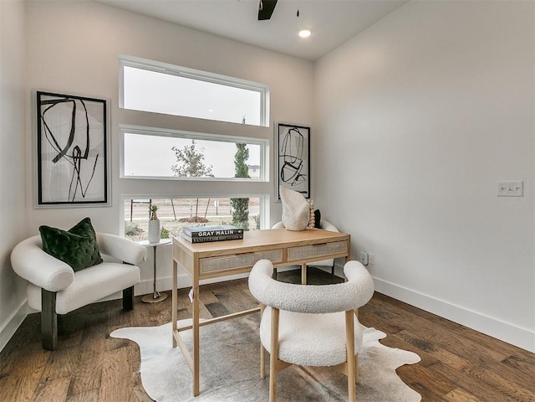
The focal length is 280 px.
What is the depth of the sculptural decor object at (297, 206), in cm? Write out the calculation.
Opposite edges: (292, 189), (295, 231)
True span ≈ 32.0 cm
Apparent span = sqrt((295 - 292)^2 + (231 - 189)^2) = 42 px
Distance = focal length * true span / apparent span = 280 * 32.0 / 42 = 213.3 cm
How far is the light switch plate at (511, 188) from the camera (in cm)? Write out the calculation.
Opposite edges: (496, 188), (523, 188)
True span ≈ 19.3 cm
Apparent span = 523 - 496 = 27 px
Distance = focal length * true span / apparent span = 280 * 19.3 / 27 = 200.1 cm
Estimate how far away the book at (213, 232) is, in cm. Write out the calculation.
Opposite edges: (182, 231), (243, 232)
True span ≈ 38.1 cm
Apparent span = sqrt((243 - 182)^2 + (232 - 231)^2) = 61 px
Distance = focal length * true span / apparent span = 280 * 38.1 / 61 = 174.9 cm
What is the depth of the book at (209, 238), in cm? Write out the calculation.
Opposite edges: (183, 237), (243, 237)
True span ≈ 37.2 cm
Apparent span = 243 - 183 = 60 px
Distance = focal length * true span / apparent span = 280 * 37.2 / 60 = 173.6 cm
